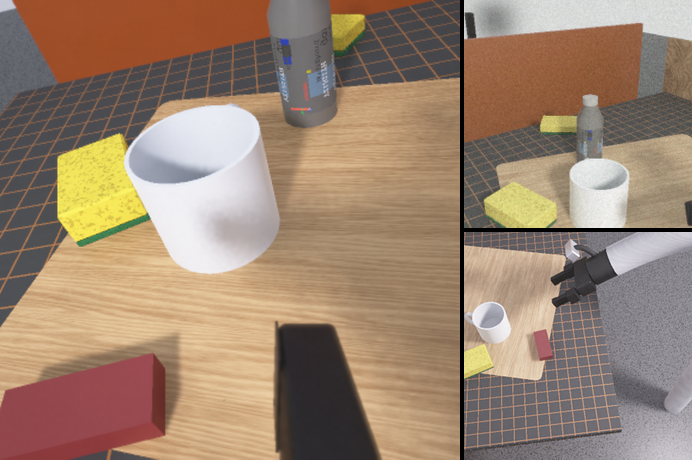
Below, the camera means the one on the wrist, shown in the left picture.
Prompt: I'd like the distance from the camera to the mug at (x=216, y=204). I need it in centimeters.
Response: 25.2

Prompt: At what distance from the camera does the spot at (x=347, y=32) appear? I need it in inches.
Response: 18.9

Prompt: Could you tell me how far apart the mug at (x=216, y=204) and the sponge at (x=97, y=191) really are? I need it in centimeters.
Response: 13.1

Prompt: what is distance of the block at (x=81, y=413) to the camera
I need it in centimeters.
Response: 22.3

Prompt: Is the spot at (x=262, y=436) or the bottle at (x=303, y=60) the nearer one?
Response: spot at (x=262, y=436)

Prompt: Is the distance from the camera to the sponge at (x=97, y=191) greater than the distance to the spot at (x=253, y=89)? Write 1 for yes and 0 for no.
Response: 0

